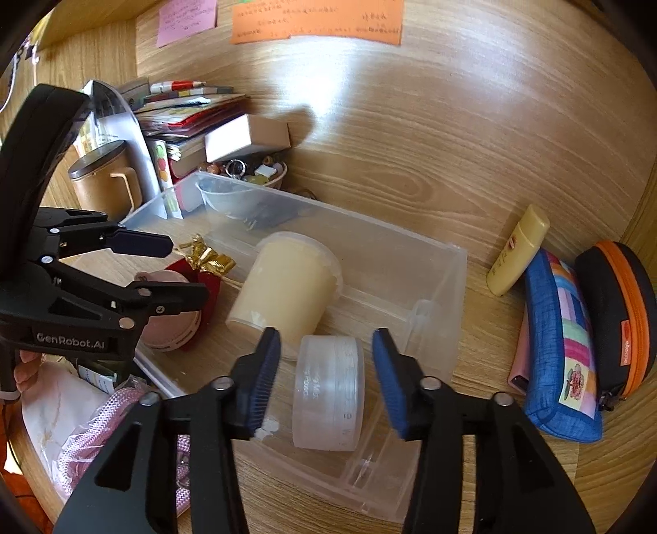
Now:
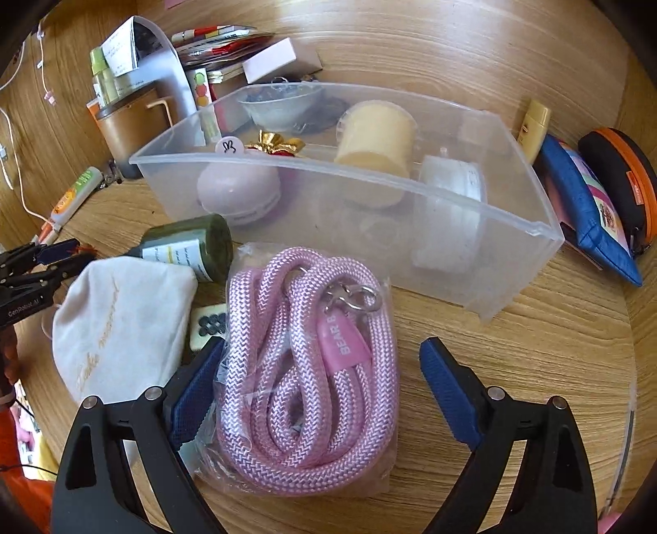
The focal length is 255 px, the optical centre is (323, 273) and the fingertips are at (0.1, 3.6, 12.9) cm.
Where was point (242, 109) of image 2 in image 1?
[197, 192]
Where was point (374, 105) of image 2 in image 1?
[286, 242]
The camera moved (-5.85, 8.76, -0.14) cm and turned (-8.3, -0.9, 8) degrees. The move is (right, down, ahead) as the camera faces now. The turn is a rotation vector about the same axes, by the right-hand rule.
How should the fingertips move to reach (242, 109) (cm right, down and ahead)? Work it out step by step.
In image 1: (197, 192)
Lens distortion: too large to triangulate
Depth ≈ 23.4 cm
Right of the camera ≈ -9.2 cm
Down from the camera ≈ -18.5 cm
Offset = (right, down, depth) − fingertips = (-9.2, -18.5, 23.4) − (0.1, 3.6, 12.9) = (-9.3, -22.1, 10.5) cm
Is that point where the fingertips would close? no
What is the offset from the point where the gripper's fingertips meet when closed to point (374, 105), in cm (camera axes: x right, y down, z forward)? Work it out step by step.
In image 1: (286, 242)
Lens distortion: too large to triangulate
Depth ≈ 16.1 cm
Right of the camera ≈ 3.9 cm
Down from the camera ≈ -12.8 cm
Offset = (right, down, depth) − fingertips = (3.9, -12.8, 16.1) − (0.1, 3.6, 12.9) = (3.8, -16.4, 3.2) cm
Is that point where the fingertips would close? no
